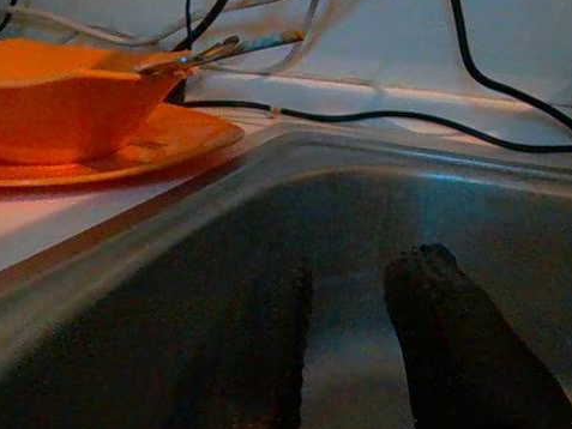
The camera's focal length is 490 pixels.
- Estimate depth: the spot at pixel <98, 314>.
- ~19 centimetres
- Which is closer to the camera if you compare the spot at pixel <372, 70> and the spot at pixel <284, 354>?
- the spot at pixel <284, 354>
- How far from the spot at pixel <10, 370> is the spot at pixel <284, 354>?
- ~12 centimetres
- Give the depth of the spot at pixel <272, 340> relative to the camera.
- ~7 centimetres
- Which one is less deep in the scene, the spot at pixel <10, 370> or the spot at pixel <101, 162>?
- the spot at pixel <10, 370>
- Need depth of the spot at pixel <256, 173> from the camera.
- ~32 centimetres
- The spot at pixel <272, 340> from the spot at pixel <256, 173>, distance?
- ~26 centimetres
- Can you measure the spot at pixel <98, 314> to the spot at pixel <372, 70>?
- ~34 centimetres
